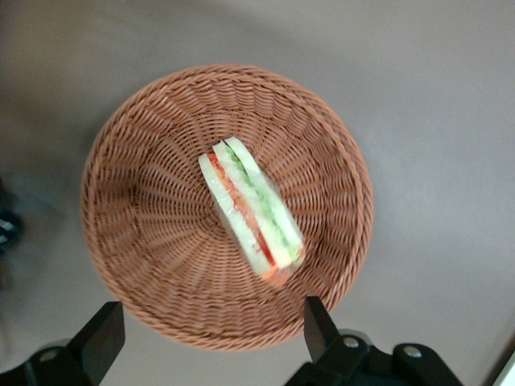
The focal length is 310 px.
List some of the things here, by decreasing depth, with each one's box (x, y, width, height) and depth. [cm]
1. brown wicker basket: [82, 64, 291, 287], 36.0 cm
2. wrapped sandwich: [199, 138, 107, 149], 24.2 cm

